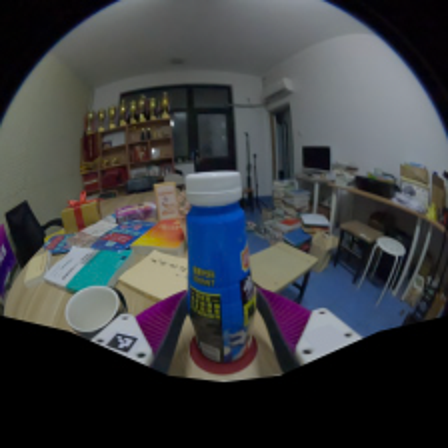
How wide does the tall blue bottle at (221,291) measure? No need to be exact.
Looks like 4 centimeters.
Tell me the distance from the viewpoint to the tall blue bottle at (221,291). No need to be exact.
I'd say 11 centimeters.
